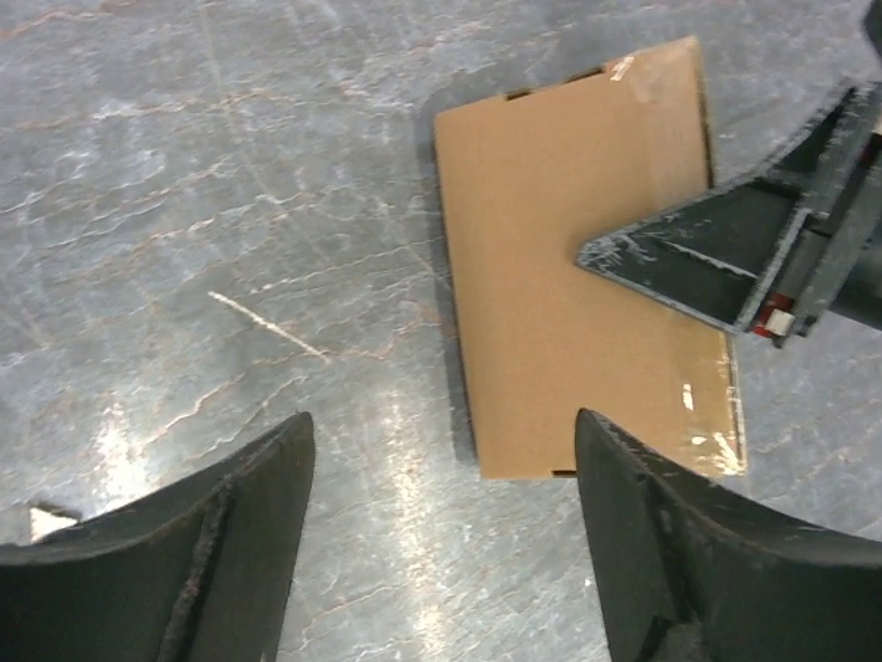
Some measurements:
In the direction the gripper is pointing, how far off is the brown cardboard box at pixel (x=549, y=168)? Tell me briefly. It's 17 centimetres.
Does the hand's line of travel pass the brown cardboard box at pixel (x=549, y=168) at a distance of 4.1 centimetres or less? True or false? False
